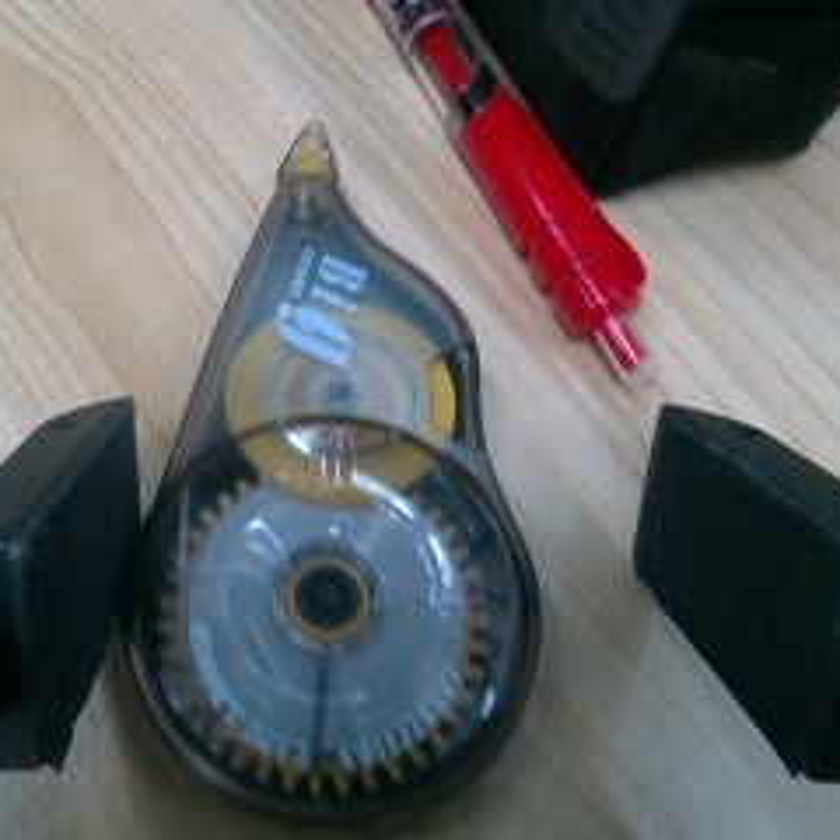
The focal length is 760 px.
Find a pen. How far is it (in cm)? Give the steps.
Position in the image: (579, 257)
Endpoints: (491, 202), (562, 158)
Span in pixels = √((562 − 491)² + (202 − 158)²) = 84 px
True span ≈ 1.4 cm
Depth = focal length × true span ÷ span in pixels = 760 × 1.4 ÷ 84 = 12.7 cm
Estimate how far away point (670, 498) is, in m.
0.086
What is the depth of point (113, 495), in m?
0.084
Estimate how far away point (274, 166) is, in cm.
13.7
